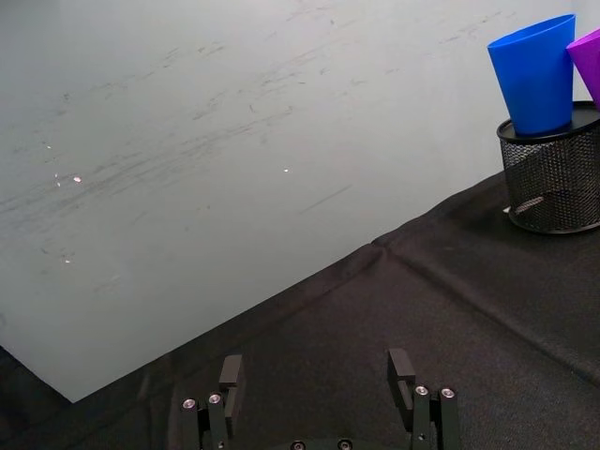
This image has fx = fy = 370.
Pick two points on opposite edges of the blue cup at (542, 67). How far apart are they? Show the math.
Physical size ≈ 9.3 cm
Endpoints: (529, 26), (562, 126)
Size in pixels = sqrt((562 - 529)^2 + (126 - 26)^2) = 105 px
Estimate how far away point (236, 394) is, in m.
0.151
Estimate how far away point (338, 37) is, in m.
0.660
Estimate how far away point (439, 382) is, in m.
0.258
